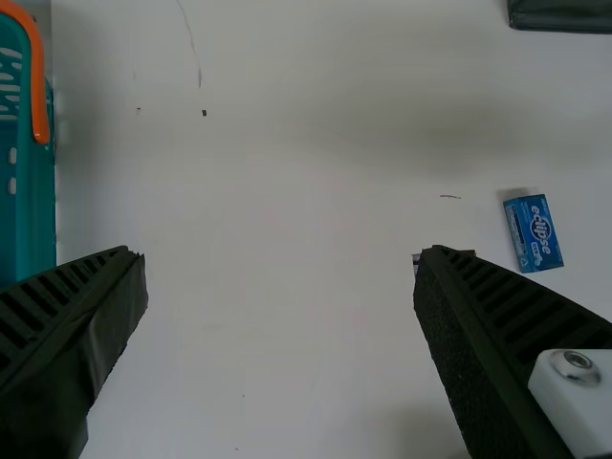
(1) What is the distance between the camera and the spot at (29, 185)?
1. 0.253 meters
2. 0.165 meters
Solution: 1.
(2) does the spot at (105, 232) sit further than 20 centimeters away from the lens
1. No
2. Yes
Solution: 2.
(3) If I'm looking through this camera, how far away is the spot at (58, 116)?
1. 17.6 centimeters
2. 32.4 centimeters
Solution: 2.
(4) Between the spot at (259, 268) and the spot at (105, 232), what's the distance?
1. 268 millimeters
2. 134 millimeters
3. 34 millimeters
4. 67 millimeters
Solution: 2.
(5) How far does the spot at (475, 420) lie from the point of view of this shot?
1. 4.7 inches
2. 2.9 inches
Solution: 2.
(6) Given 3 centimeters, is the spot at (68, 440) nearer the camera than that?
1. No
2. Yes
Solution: 1.
